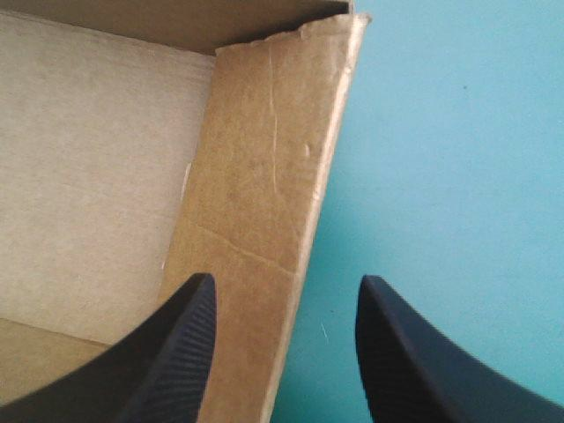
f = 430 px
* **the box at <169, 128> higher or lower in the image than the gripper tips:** higher
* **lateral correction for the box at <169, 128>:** left
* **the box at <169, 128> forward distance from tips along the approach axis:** 0.144 m
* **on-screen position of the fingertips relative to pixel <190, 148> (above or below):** below
